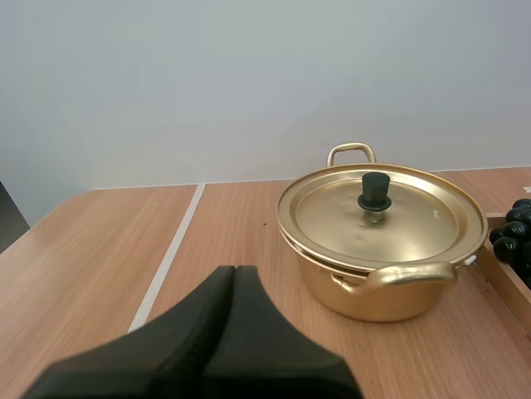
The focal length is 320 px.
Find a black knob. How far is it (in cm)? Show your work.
Pixel: (375, 199)
Edge pixels: (374, 172), (374, 211)
Span in pixels = 211 − 172 = 39 px
Real span ≈ 3.3 cm
Distance = focal length × real span ÷ span in pixels = 320 × 3.3 ÷ 39 = 27.1 cm
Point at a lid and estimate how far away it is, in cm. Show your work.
Pixel: (395, 215)
Edge pixels: (294, 181), (467, 257)
Span in pixels = √((467 − 294)² + (257 − 181)²) = 189 px
Real span ≈ 16.7 cm
Distance = focal length × real span ÷ span in pixels = 320 × 16.7 ÷ 189 = 28.3 cm
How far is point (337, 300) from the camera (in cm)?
25.6
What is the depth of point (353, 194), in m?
0.295
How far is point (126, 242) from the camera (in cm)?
38.7
